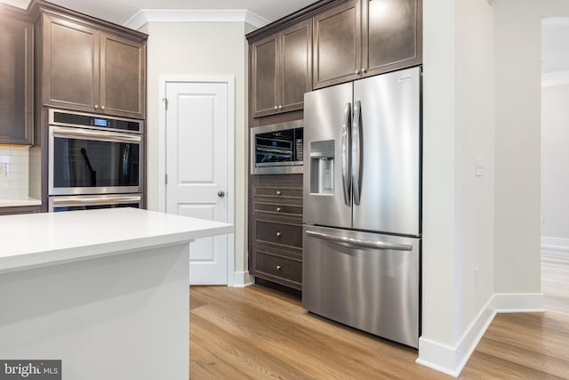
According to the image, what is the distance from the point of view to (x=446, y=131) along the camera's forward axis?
1890mm

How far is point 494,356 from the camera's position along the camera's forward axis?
6.78ft

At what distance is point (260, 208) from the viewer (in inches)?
133

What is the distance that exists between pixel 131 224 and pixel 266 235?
204 cm

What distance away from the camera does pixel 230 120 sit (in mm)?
3426

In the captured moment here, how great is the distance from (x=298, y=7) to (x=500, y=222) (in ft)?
8.89

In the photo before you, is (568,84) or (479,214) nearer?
(479,214)

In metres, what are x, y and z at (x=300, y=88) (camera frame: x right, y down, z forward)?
(0.14, -0.90, 2.95)

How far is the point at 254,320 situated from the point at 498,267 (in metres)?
2.10

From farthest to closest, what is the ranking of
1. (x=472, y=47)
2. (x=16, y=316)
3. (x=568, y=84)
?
(x=568, y=84)
(x=472, y=47)
(x=16, y=316)

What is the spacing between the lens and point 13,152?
3.15 m

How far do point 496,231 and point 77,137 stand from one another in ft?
12.4

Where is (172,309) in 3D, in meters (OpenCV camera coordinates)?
(-0.45, 0.48, 1.35)

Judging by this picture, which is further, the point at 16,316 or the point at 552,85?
the point at 552,85

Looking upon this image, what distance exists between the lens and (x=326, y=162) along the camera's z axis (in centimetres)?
263

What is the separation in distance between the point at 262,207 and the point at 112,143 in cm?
158

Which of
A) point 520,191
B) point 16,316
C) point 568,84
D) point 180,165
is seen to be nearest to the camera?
point 16,316

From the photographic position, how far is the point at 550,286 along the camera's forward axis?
3449 mm

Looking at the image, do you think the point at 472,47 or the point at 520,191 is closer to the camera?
the point at 472,47

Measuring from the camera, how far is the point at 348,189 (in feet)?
7.72

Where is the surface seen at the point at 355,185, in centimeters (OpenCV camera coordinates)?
(49, -3, 231)

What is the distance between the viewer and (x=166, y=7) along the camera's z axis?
325 cm

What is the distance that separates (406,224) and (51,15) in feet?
11.1
